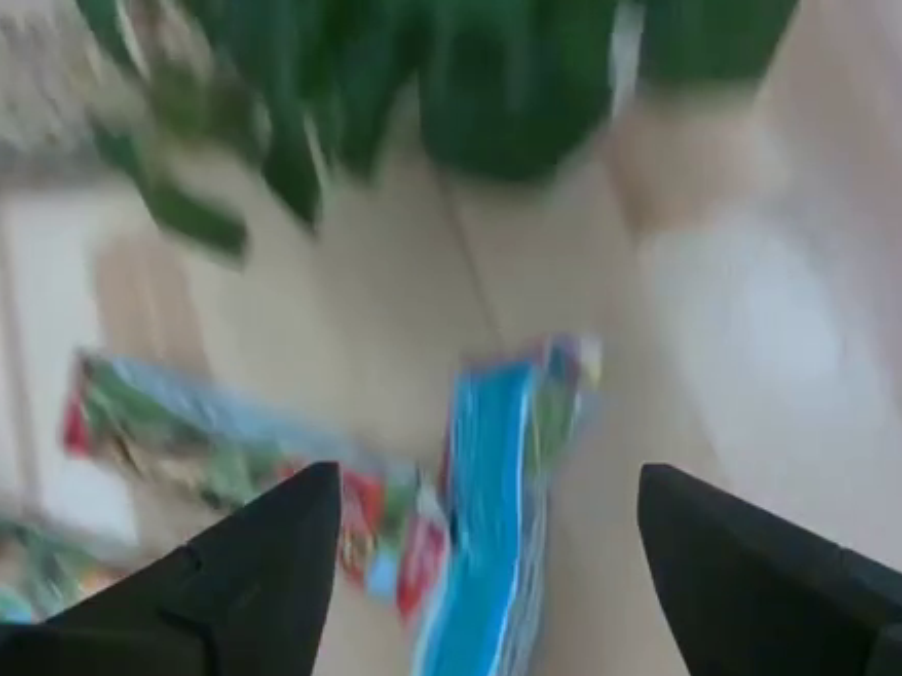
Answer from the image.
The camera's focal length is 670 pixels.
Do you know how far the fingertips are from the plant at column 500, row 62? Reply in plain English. The distance separating the plant at column 500, row 62 from the fingertips is 6 centimetres.
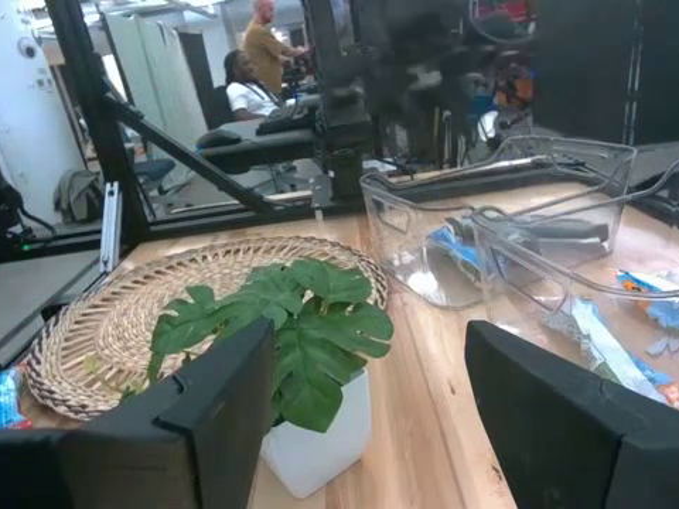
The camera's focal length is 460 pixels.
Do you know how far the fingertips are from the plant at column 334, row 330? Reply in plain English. The distance separating the plant at column 334, row 330 from the fingertips is 12 centimetres.
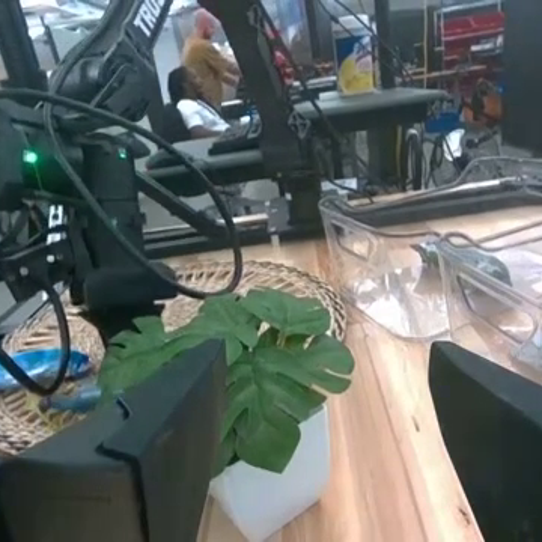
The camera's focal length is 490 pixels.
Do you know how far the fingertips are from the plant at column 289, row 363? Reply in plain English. The distance separating the plant at column 289, row 363 from the fingertips is 12 centimetres.
